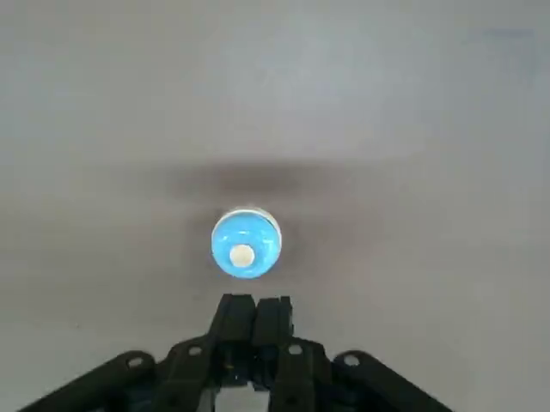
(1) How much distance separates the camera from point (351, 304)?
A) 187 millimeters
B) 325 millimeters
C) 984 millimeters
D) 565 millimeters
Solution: B
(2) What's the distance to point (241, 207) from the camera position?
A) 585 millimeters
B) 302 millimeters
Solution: B
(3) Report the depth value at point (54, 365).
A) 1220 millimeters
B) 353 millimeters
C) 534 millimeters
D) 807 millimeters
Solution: B
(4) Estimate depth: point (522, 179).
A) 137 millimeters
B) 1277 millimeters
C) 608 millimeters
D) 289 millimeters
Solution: D
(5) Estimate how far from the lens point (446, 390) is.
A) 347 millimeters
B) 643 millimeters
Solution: A
